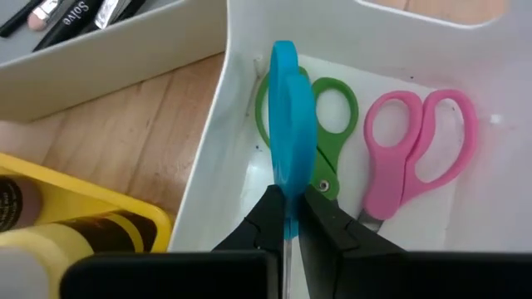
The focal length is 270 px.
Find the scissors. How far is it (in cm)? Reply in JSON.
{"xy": [396, 185], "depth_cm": 14.2}
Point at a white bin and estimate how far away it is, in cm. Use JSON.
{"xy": [383, 48], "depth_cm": 13.3}
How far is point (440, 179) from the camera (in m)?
0.14
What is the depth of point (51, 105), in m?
0.15
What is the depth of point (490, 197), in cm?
12.7
